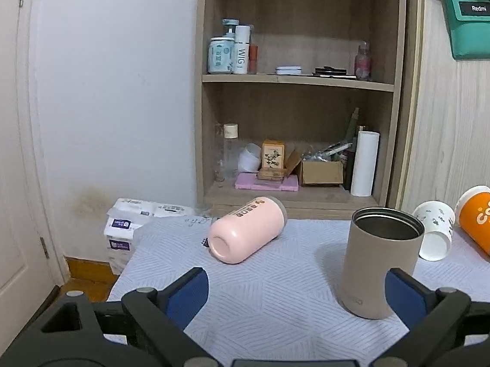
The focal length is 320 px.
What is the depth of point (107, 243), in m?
0.894
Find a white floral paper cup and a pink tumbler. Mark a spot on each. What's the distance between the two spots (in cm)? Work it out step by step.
White floral paper cup: at (435, 229), depth ~ 42.2 cm
Pink tumbler: at (245, 235), depth ~ 39.5 cm
Gap across the image ~ 26.0 cm
Depth gap = 42.2 - 39.5 = 2.7 cm
Total distance = sqrt(gap across the image**2 + depth gap**2) = sqrt(26.0**2 + 2.7**2) = 26.1 cm
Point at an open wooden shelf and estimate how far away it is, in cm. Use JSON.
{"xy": [298, 78], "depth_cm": 72.0}
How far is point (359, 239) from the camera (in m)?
0.301
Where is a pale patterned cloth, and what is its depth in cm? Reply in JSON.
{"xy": [271, 301], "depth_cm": 34.6}
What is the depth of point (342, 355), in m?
0.276
